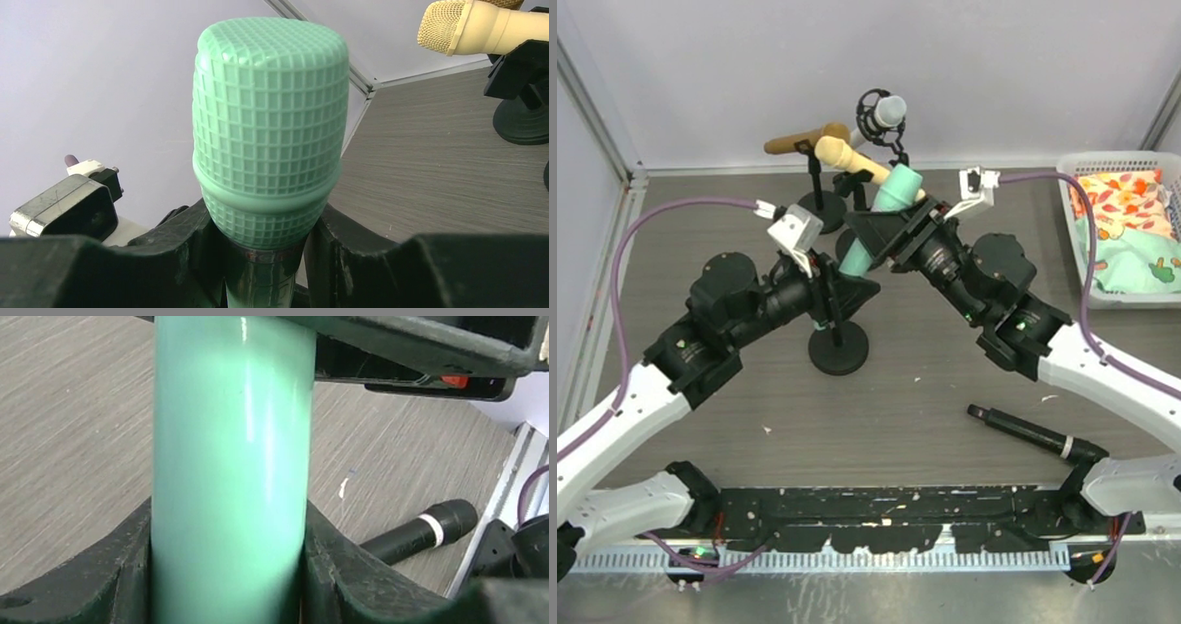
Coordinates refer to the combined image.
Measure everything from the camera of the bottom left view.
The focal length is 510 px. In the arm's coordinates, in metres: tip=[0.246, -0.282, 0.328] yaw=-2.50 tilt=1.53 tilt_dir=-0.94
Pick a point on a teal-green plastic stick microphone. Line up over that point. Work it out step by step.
Teal-green plastic stick microphone: at (234, 452)
Spot straight below the gripper: (224, 504)
Offset right in the image ≈ -0.013 m
Offset up in the image ≈ -0.022 m, after correcting for the viewing angle (in raw pixels, the point is above the landing spot)
Image right, in the arm's axes = (cos(yaw), sin(yaw)) = (cos(-2.50), sin(-2.50)) = (-0.801, -0.598)
Image up, in the arm's axes = (-sin(yaw), cos(yaw)) = (0.598, -0.801)
Move = offset right × image right + offset up × image up = -0.013 × (-0.801, -0.598) + (-0.022) × (0.598, -0.801) = (-0.003, 0.025) m
Target = tip + move = (0.246, -0.282) + (-0.003, 0.025) = (0.243, -0.257) m
Length of the move = √((-0.003)² + 0.025²) = 0.025 m
Lined up before moving (within 0.02 m)? 0.025 ≥ 0.02, so no
